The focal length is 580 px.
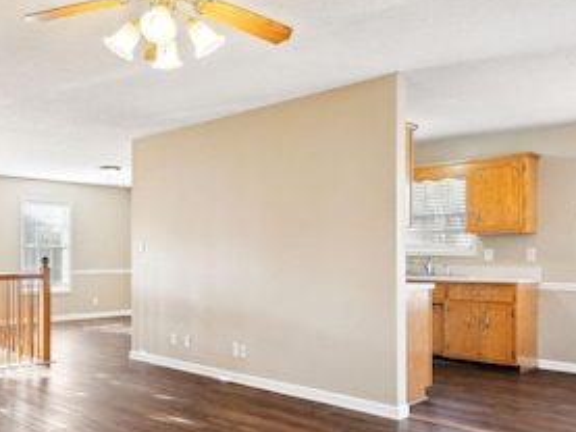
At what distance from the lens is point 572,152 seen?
6470mm

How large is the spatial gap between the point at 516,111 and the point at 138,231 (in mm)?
3906

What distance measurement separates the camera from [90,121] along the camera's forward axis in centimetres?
557

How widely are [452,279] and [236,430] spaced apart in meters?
3.52

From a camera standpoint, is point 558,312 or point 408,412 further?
point 558,312

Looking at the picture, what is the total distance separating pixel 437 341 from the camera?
263 inches

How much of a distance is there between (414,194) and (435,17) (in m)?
4.11

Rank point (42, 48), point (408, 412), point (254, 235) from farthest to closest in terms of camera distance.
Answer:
point (254, 235) > point (408, 412) > point (42, 48)

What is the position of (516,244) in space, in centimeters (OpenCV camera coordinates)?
(233, 33, 673)

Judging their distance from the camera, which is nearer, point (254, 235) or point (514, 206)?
point (254, 235)

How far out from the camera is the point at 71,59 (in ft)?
12.6

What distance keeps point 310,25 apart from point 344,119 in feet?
4.40

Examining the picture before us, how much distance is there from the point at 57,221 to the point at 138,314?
430 cm

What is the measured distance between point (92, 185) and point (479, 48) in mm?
7911

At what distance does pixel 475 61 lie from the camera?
4321 mm

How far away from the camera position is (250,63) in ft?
13.5

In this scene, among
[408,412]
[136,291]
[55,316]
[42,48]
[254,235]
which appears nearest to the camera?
[42,48]

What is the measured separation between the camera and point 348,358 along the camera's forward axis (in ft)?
15.2

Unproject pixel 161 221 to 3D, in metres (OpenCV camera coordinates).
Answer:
(-1.40, 0.06, 6.20)

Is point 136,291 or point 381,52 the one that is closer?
point 381,52

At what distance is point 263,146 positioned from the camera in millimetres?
5328

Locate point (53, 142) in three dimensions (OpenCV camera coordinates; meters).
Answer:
(-2.74, -0.86, 6.48)

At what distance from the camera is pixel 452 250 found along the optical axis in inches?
282
